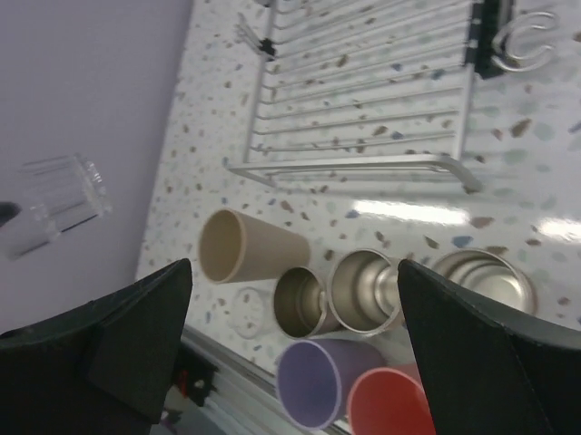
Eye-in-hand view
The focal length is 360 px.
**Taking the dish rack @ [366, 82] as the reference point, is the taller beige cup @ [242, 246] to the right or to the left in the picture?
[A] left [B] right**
A

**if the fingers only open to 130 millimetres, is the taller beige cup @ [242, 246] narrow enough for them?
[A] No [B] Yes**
B

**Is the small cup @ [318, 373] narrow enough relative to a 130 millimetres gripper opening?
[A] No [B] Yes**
B

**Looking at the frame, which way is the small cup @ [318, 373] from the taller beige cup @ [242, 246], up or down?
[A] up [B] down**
B

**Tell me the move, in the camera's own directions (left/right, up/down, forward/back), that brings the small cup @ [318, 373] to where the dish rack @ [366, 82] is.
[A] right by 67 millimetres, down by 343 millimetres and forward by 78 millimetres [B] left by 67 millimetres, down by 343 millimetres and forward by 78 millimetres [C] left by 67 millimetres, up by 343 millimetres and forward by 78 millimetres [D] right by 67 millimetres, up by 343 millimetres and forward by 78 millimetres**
D

